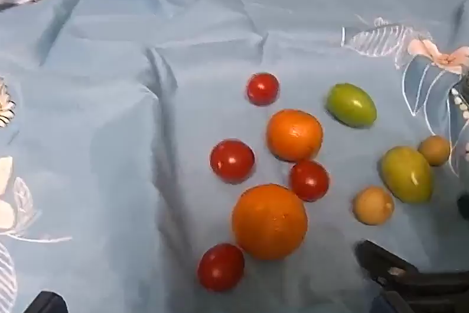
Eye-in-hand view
The estimated width of the fruit at x=269, y=218 is 1.8in.
For the small red tomato at x=220, y=268, the width is 1.1in.
